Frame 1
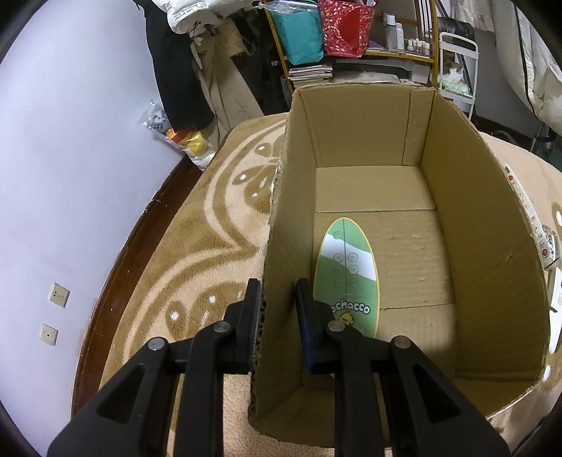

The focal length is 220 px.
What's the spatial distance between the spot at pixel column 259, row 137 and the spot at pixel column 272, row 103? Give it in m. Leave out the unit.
0.72
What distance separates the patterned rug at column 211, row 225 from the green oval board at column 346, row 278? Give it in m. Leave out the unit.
0.19
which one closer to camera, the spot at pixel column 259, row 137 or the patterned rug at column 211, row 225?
patterned rug at column 211, row 225
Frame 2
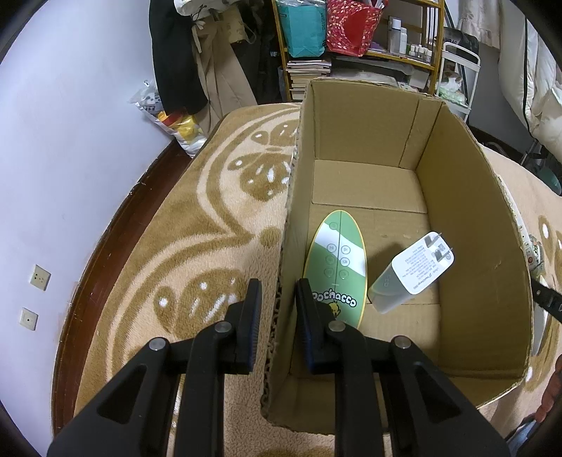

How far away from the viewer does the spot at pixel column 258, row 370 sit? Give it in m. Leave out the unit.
0.16
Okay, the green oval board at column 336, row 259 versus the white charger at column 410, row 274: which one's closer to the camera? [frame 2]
white charger
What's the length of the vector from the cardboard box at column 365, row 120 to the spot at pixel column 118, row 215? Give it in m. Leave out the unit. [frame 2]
1.08
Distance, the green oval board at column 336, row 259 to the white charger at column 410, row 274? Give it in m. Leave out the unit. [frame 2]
0.07
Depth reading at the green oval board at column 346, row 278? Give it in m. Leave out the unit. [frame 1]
0.17
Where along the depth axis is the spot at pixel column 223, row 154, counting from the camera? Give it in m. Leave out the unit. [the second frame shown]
0.34
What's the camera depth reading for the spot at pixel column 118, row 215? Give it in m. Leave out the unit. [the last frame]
0.84
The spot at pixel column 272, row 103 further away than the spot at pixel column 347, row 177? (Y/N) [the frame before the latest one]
Y
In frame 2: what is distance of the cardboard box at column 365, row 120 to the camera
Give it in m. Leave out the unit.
0.19
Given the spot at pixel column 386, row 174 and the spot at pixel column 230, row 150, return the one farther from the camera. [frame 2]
spot at pixel column 230, row 150
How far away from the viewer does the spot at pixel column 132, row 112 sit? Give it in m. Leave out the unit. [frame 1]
0.72
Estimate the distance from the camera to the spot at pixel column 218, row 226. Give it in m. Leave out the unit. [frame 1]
0.28
